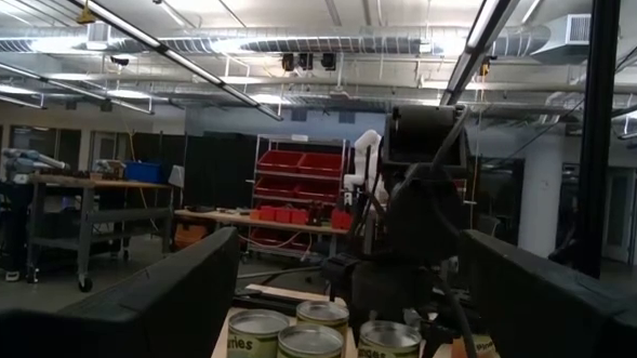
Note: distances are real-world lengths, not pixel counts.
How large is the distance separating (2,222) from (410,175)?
14.566 ft

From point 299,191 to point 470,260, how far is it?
178.61 inches

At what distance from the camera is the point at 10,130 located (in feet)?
16.875

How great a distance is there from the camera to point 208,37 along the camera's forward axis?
12.781ft

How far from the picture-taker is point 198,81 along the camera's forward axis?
5.252 m

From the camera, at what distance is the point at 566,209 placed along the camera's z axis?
468.4 cm

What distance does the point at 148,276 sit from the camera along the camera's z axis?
70 millimetres

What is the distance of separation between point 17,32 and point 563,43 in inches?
231.59

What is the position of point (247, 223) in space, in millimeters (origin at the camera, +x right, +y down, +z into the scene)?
(-674, 420, 3322)

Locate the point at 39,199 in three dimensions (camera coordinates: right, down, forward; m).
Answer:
(-2.743, 0.203, 3.460)

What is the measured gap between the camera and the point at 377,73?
4.857 m

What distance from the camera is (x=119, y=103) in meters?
5.355

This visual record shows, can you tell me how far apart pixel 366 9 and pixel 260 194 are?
2586 mm

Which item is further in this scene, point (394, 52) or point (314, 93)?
point (314, 93)

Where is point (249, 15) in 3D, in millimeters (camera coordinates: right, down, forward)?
(-744, -1759, 3811)

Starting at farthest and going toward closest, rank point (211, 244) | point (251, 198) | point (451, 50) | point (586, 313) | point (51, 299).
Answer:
point (251, 198), point (451, 50), point (51, 299), point (211, 244), point (586, 313)

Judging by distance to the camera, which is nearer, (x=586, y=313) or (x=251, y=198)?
(x=586, y=313)

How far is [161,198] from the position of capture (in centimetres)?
400.2

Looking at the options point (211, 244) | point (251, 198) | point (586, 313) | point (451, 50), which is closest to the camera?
point (586, 313)

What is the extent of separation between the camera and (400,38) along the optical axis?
11.704ft

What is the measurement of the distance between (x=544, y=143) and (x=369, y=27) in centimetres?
314.6

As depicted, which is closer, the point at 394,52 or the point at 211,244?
the point at 211,244
